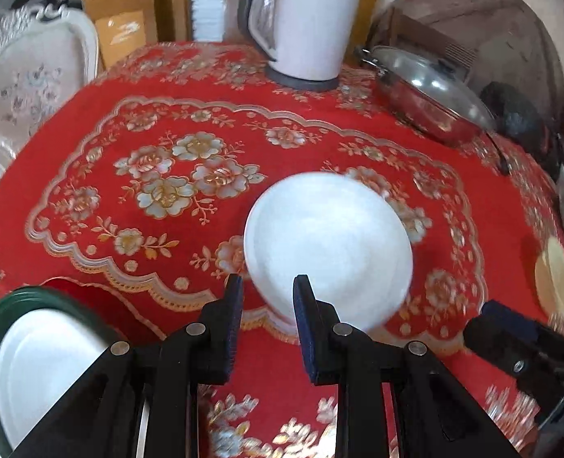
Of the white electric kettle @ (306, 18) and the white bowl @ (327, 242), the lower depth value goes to the white bowl.
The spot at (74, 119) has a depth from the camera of 28.3 centimetres.
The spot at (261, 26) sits 28.0 centimetres from the camera.
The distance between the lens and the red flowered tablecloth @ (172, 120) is 29.3 centimetres.
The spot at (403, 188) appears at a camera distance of 28.2 centimetres.
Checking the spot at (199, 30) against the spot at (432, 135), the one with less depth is the spot at (432, 135).
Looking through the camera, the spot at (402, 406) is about 5.5 centimetres away.
